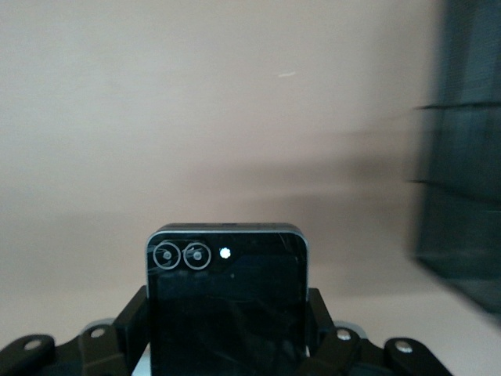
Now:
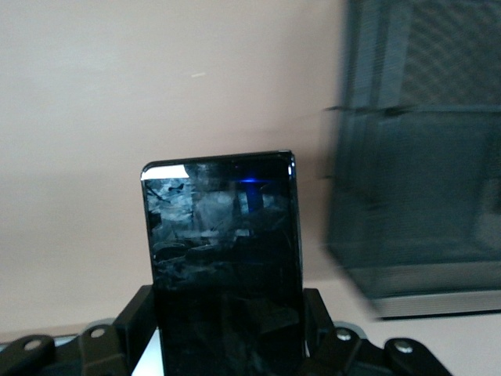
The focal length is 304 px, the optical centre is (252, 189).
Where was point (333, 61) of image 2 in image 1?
[425, 58]
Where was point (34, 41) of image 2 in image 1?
[123, 46]
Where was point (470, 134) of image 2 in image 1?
out of view
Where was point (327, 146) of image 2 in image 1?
[417, 148]
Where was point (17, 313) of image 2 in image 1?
hidden
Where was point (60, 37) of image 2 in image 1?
[148, 41]
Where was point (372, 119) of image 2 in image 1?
[498, 112]
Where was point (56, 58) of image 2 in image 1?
[143, 62]
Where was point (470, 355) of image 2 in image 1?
out of view
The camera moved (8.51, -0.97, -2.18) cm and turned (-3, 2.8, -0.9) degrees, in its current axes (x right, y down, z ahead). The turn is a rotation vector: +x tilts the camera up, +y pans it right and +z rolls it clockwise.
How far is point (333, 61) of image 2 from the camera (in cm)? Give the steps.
Match in image 1: (425, 58)
Lens distortion: small
Corrected for the turn = (425, 58) rotated by (3, -2.8, 0.9) degrees = (412, 45)
Parallax in x = 412 - 333 = 79 px
Pixels from centre = 412 - 252 = 160 px
Depth = (focal length × move right - pixels from centre × move ahead) / parallax = (304 × 8.51 - 160 × (-2.18)) / 79 = (2587.04 - (-348.8)) / 79 = 2935.84 / 79 = 37.2 cm
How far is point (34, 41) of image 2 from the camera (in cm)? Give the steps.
Match in image 1: (123, 46)
Lens distortion: small
Corrected for the turn = (123, 46) rotated by (3, -2.8, 0.9) degrees = (104, 20)
Parallax in x = 104 - 34 = 70 px
Pixels from centre = 104 - 252 = -148 px
Depth = (focal length × move right - pixels from centre × move ahead) / parallax = (304 × 8.51 - (-148) × (-2.18)) / 70 = (2587.04 - 322.64) / 70 = 2264.4 / 70 = 32.3 cm
